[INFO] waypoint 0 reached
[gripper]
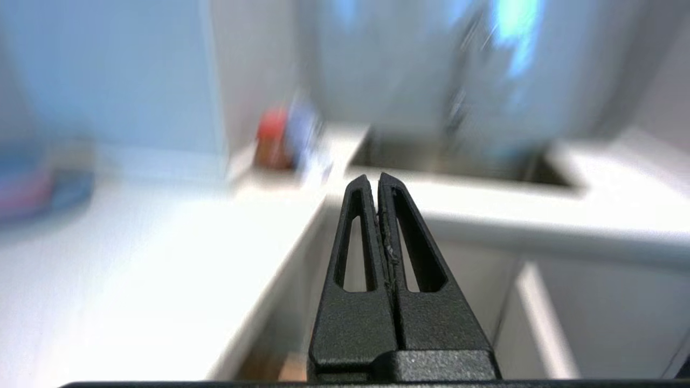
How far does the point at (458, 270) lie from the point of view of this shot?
64.6 cm
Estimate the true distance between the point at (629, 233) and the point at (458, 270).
26.6 cm
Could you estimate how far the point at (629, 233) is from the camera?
53.6 cm
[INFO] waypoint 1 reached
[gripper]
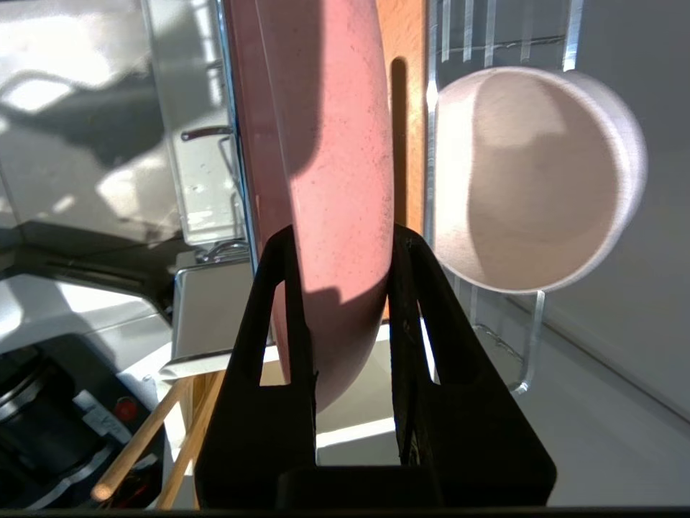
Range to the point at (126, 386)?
58.7 cm
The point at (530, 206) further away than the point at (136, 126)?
No
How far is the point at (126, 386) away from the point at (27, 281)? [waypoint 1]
17.9 cm
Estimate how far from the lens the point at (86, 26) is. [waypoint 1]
62.4 cm
